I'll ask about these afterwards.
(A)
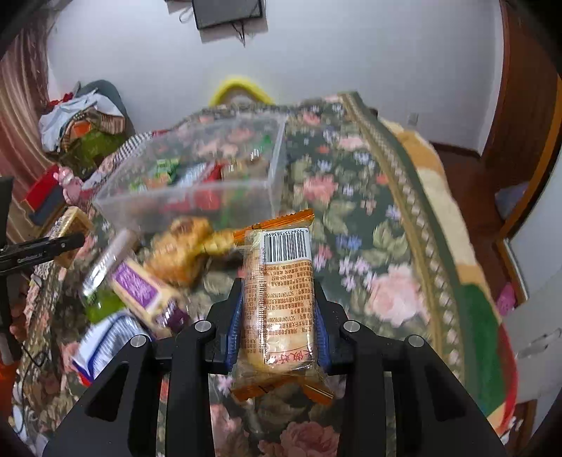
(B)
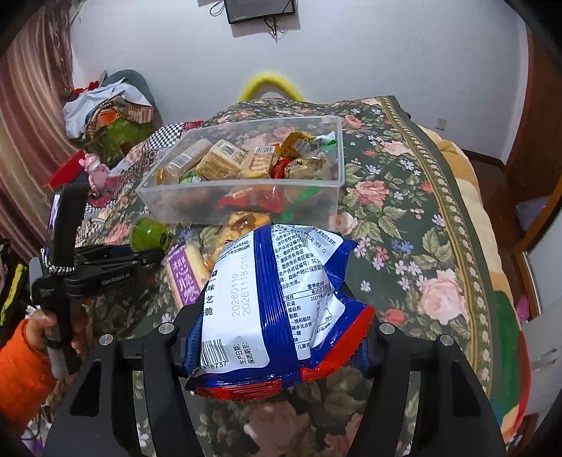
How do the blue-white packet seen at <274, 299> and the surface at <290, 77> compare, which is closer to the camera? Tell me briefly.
the blue-white packet seen at <274, 299>
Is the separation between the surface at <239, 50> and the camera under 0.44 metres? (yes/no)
no
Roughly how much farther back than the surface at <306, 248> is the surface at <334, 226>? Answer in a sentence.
My estimate is 0.136 metres.
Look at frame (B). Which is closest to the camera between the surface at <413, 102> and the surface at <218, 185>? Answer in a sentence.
The surface at <218, 185> is nearer the lens.
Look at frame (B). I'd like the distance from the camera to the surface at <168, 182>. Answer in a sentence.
The depth is 0.249 metres.
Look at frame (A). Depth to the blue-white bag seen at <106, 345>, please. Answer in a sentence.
I'd say 0.113 metres.
